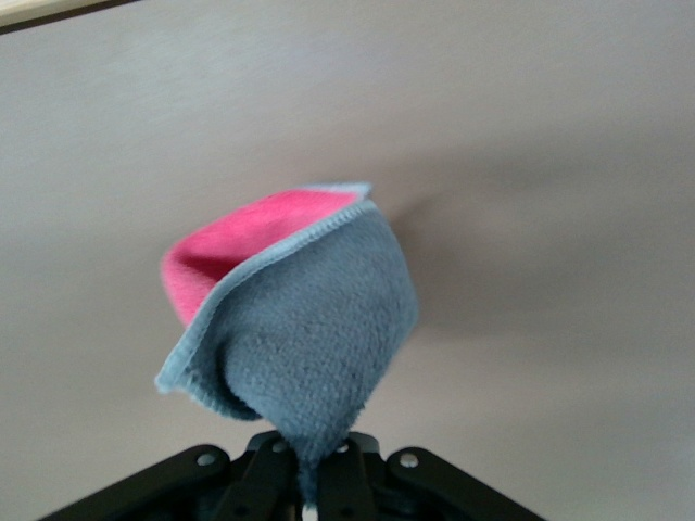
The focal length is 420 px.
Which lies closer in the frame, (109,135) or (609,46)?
(609,46)

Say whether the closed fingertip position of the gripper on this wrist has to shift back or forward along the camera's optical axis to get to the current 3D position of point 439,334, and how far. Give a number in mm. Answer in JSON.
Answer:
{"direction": "forward", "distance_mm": 110}

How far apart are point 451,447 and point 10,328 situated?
317mm

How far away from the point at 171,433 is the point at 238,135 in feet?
0.729

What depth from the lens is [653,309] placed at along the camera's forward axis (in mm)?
264

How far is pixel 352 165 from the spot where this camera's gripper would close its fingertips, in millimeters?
138

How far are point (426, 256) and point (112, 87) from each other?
0.660 ft

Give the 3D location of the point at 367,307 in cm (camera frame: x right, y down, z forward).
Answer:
(0.5, 1.4, 13.2)

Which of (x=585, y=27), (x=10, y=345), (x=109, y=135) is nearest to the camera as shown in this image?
(x=585, y=27)

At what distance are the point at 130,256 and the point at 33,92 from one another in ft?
0.337

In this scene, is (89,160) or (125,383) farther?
(125,383)

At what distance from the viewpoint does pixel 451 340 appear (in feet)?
0.901

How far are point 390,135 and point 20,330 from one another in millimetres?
276

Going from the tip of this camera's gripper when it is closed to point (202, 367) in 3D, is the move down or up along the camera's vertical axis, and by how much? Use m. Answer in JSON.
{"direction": "up", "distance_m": 0.028}

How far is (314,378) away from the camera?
121 mm

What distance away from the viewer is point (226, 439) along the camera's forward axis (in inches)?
12.12

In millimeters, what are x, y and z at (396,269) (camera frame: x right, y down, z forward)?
(16, 3, 144)

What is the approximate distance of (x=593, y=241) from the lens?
250 mm

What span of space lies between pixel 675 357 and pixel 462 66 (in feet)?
0.769

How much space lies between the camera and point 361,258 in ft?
0.459

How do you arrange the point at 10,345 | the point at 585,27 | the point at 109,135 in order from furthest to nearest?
the point at 10,345
the point at 109,135
the point at 585,27

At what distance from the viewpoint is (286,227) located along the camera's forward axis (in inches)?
8.29

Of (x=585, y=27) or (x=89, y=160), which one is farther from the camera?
(x=89, y=160)

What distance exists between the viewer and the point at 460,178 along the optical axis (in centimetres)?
24.0

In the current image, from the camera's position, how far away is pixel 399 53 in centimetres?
21.9

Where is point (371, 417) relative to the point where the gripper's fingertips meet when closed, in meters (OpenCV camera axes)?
(0.026, 0.050, 0.134)

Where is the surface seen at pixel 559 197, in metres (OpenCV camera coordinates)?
(0.121, -0.038, 0.241)
